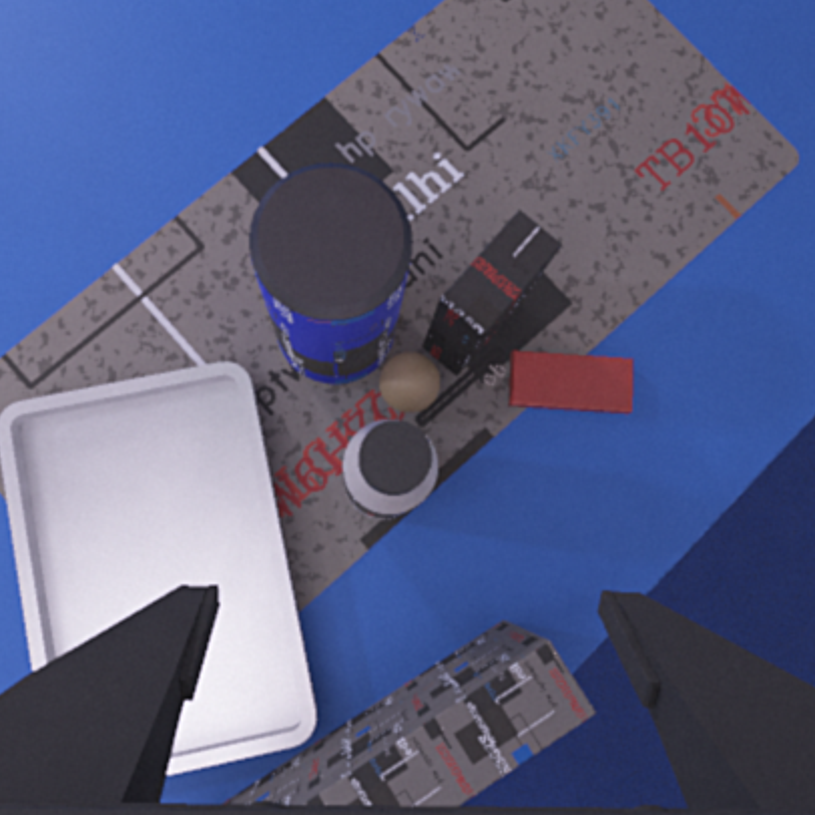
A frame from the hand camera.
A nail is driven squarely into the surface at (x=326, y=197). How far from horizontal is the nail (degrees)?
90
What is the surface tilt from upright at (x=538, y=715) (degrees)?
90
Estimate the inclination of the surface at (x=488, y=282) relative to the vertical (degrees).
90
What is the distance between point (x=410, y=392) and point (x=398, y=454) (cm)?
8.8
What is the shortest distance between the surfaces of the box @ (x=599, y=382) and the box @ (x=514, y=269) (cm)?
1.4
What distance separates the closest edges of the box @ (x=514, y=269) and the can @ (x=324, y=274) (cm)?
1.7
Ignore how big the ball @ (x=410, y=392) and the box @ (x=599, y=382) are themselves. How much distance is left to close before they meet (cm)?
4.1
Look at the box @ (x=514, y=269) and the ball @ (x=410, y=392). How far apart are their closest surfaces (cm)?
0.7
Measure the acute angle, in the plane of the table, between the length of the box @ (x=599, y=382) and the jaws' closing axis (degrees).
2
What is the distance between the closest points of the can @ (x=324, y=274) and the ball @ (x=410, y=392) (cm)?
0.3
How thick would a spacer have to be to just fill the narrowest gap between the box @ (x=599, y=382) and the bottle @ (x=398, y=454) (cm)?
6.1
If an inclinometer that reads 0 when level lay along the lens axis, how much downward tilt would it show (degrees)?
78
